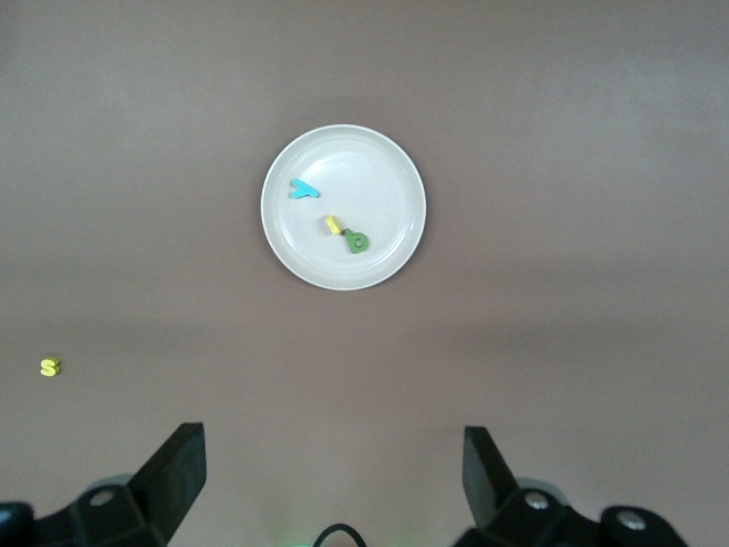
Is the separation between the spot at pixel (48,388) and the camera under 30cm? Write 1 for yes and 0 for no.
0
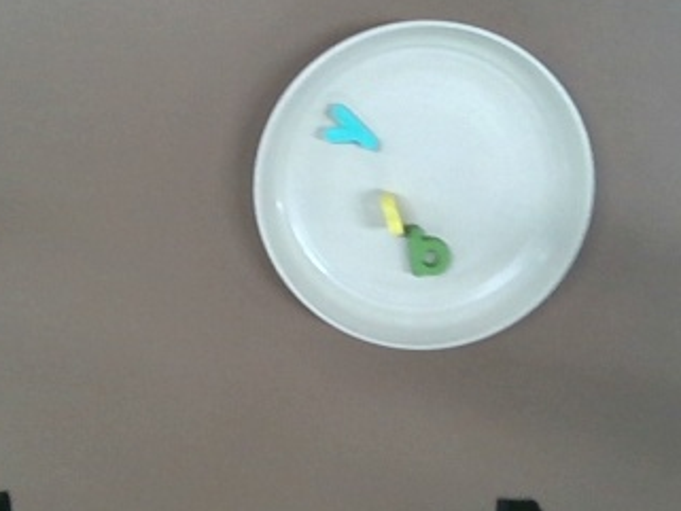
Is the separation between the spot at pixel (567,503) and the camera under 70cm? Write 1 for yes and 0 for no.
1
